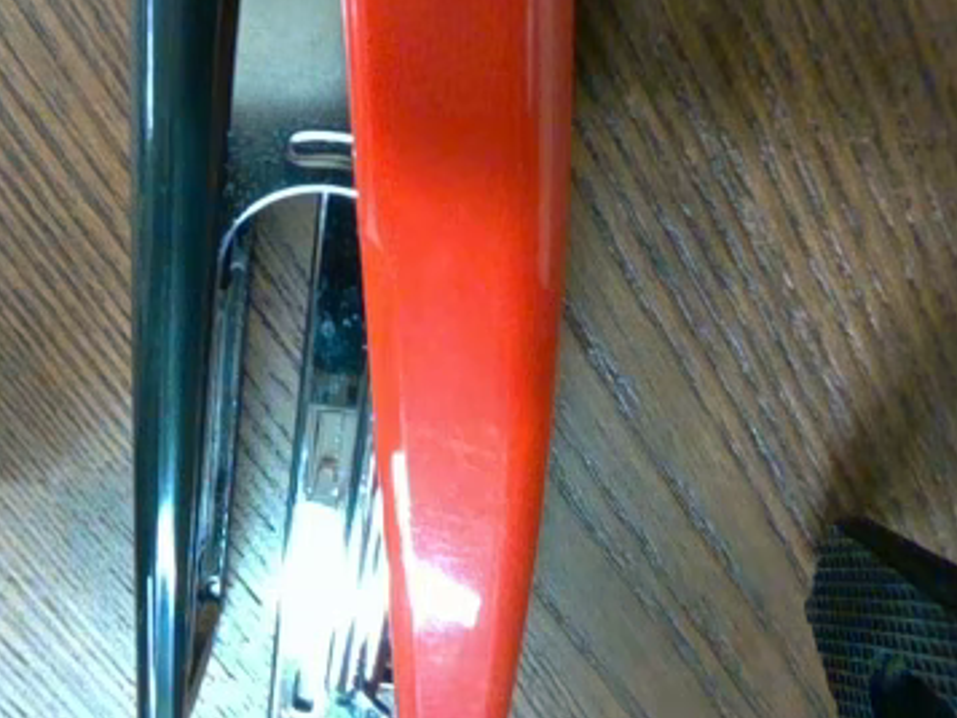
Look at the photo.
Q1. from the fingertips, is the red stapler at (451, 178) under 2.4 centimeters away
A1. No

